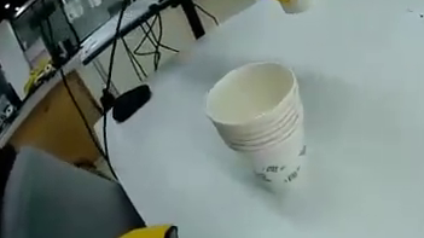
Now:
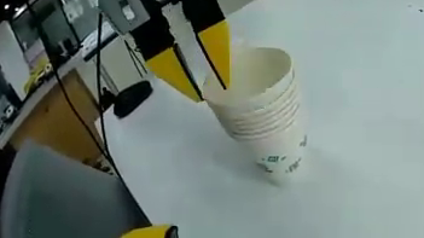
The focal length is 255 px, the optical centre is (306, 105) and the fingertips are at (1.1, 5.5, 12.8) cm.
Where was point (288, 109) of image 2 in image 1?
[288, 119]
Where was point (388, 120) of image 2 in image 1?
[388, 128]
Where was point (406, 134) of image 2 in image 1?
[406, 142]
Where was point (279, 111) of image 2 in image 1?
[279, 122]
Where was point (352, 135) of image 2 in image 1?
[351, 144]
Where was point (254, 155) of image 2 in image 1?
[253, 165]
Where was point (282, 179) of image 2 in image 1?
[280, 188]
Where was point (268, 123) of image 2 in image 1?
[268, 134]
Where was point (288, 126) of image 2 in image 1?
[287, 136]
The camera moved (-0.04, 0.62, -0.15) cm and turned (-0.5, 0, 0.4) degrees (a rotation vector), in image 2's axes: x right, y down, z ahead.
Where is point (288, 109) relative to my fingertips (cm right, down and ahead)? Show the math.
In image 1: (288, 119)
Lens distortion: small
Without the rotation = (288, 119) rotated by (0.5, 0, -0.4) degrees = (288, 117)
Disparity in y = 117 - 109 = 8 px, too small to triangulate
Estimated depth ~ 18.8 cm
Right of the camera = (x - centre x) * depth / focal length = (288 - 306) * 18.8 / 255 = -1.3 cm
Down from the camera = (y - centre y) * depth / focal length = (109 - 105) * 18.8 / 255 = 0.3 cm
From the fingertips = (right, down, depth) - fingertips = (-1.3, 0.3, 18.8) - (1.1, 5.5, 12.8) = (-2.4, -5.2, 6.0) cm
Between the fingers? no
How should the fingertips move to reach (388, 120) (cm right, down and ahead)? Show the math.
In image 1: (388, 128)
Lens distortion: small
Without the rotation = (388, 128) rotated by (0.5, 0, -0.4) degrees = (388, 125)
Disparity in y = 125 - 120 = 5 px, too small to triangulate
Estimated depth ~ 28.8 cm
Right of the camera ~ 9.6 cm
Down from the camera ~ 1.8 cm
From the fingertips = (right, down, depth) - fingertips = (9.6, 1.8, 28.8) - (1.1, 5.5, 12.8) = (8.5, -3.7, 16.0) cm
Between the fingers? no
